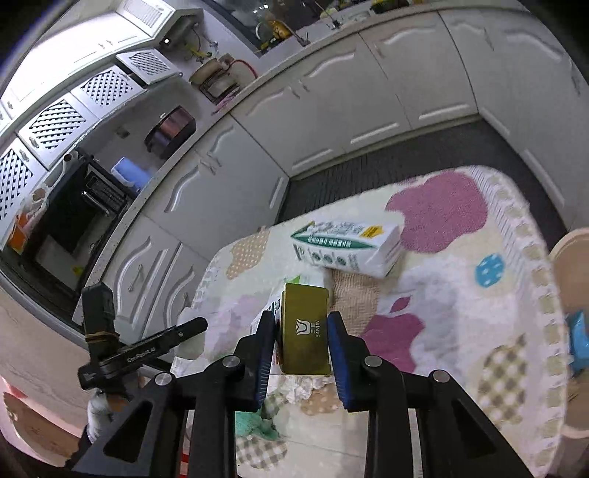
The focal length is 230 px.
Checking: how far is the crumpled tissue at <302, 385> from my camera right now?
192 mm.

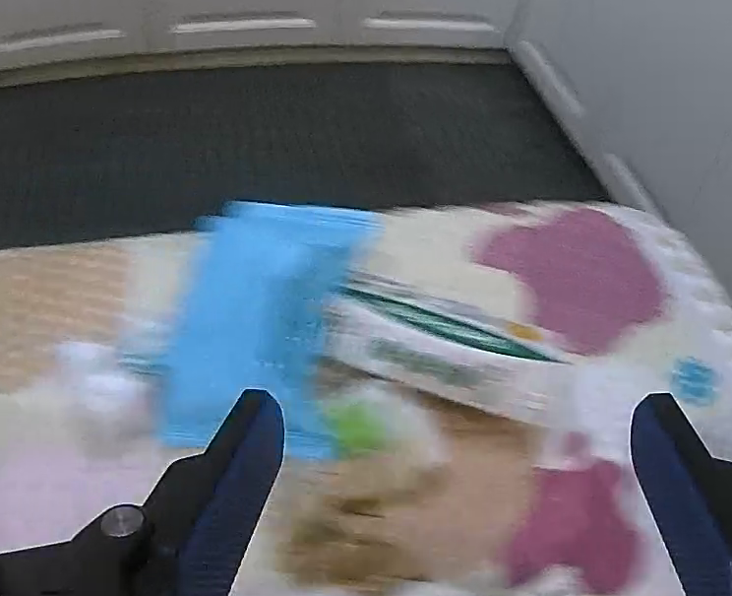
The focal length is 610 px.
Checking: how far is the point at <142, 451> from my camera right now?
274 mm.

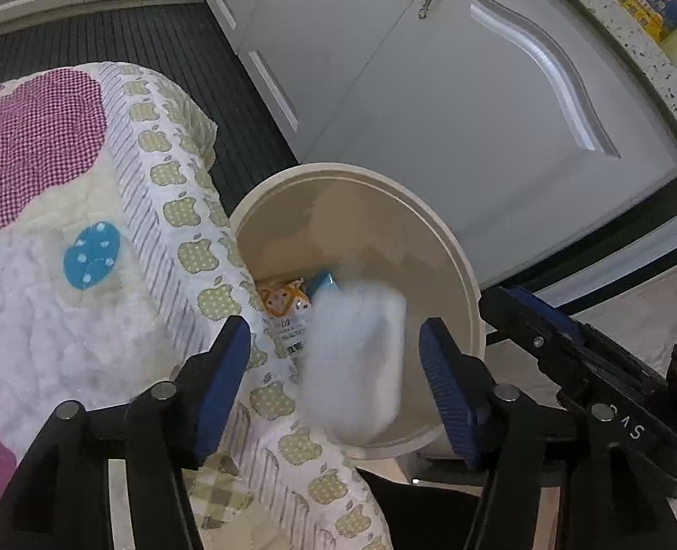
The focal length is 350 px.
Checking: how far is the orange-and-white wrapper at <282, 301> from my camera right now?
478 mm.

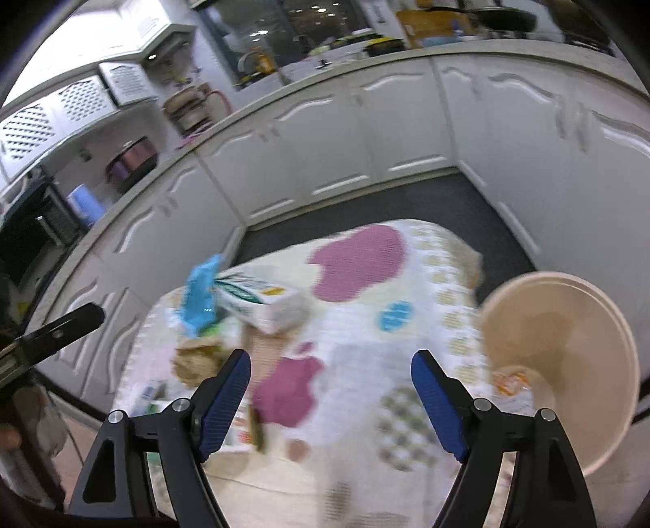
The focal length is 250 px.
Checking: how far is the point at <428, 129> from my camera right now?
1050 mm.

